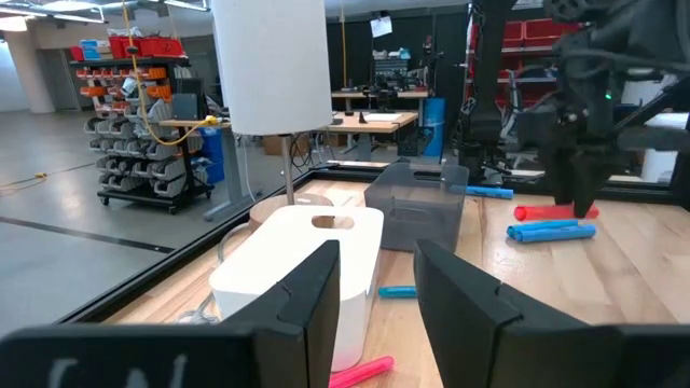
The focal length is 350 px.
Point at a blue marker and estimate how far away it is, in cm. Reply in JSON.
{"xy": [574, 232], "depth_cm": 51.1}
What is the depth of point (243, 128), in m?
0.496
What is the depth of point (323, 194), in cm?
74.8
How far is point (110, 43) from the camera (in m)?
2.608
